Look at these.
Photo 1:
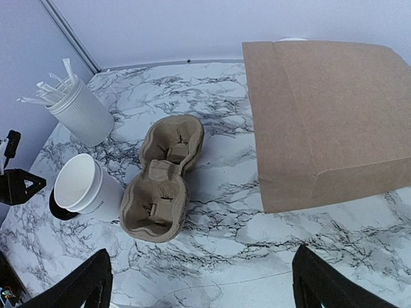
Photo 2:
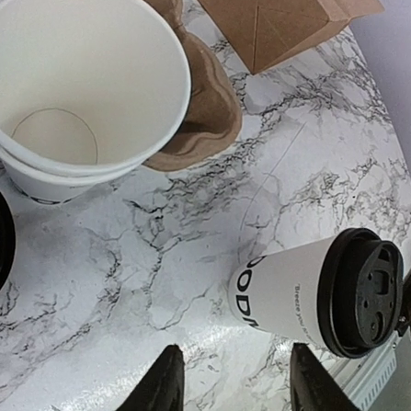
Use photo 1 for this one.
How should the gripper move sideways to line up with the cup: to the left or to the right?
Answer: left
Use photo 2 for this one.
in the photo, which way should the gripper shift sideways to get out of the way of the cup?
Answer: left
